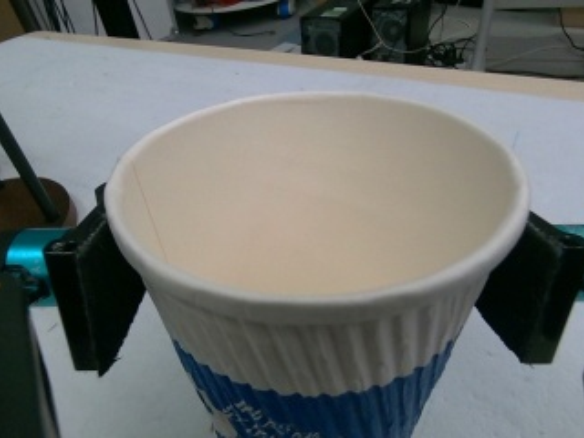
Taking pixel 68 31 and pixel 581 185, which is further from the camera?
pixel 68 31

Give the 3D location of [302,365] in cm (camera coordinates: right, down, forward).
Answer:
(0.1, 2.2, 6.1)

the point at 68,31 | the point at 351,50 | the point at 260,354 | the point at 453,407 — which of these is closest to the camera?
the point at 260,354

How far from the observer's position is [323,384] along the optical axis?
0.06 m

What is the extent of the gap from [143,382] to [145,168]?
9.4 cm

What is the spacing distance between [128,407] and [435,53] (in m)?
2.04

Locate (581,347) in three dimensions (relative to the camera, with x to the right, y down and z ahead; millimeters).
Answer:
(98, 44, 141)

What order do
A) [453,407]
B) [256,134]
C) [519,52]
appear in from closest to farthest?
[256,134], [453,407], [519,52]

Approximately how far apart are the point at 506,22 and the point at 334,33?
1264mm

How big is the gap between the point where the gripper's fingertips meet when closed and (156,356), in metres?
0.08

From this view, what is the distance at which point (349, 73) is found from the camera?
0.33 metres

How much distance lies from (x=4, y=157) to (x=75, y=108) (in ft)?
0.26

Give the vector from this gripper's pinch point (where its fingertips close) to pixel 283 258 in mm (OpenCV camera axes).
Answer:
(-4, 5, 5)

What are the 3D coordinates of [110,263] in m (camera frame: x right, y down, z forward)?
(-0.037, 0.009, 0.079)

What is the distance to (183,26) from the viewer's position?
2729 millimetres

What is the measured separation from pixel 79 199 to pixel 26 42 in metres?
0.45

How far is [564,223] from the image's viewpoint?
0.604ft

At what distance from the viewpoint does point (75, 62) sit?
434 millimetres

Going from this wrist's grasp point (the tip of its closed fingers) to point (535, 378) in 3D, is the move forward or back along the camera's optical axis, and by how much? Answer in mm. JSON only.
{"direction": "forward", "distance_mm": 22}

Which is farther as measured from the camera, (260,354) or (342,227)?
(342,227)

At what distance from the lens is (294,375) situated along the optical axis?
62 millimetres

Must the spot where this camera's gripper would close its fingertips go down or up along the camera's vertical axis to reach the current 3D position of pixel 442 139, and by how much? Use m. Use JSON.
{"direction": "up", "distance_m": 0.025}

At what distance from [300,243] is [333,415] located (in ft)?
0.19

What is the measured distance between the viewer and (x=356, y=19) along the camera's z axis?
1481 millimetres

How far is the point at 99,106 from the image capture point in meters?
0.34

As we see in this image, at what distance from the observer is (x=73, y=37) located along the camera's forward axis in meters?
0.55
